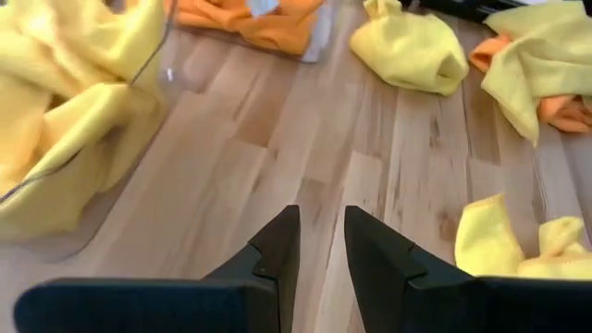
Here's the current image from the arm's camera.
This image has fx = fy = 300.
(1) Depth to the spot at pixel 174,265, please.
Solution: Roughly 0.243 meters.
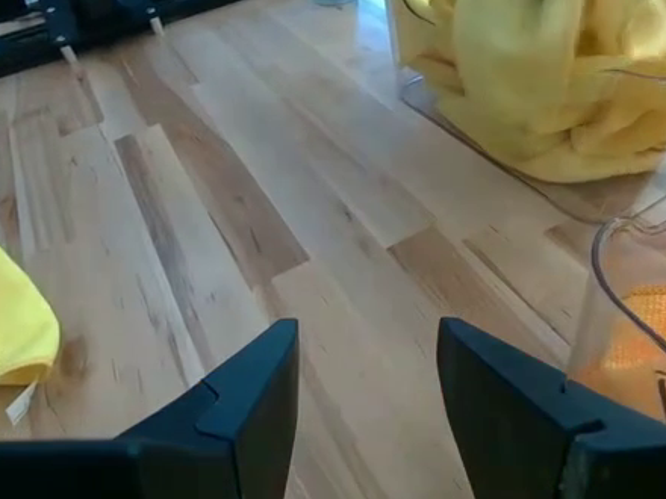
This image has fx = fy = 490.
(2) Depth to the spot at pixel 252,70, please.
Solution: Roughly 0.508 meters.
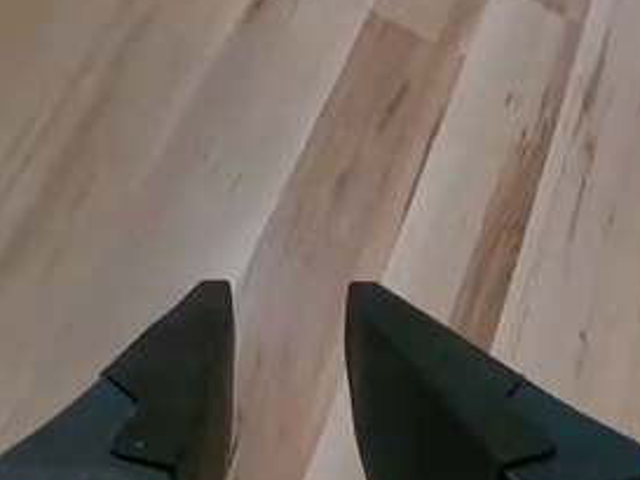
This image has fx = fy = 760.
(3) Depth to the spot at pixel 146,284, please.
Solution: Roughly 0.238 meters.
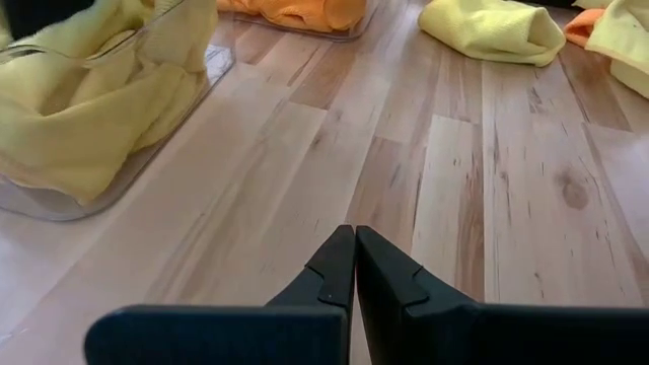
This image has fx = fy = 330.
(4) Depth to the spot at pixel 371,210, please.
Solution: Roughly 0.216 meters.
